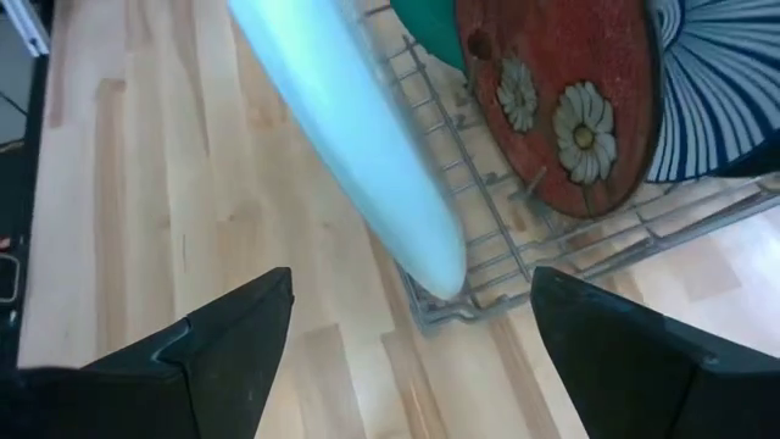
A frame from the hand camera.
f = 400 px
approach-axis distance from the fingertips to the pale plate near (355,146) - 2.0 cm
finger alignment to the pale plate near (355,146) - left 2.0 cm and up 3.4 cm
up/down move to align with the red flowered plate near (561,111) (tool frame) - up 2.9 cm
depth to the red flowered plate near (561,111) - 25.1 cm
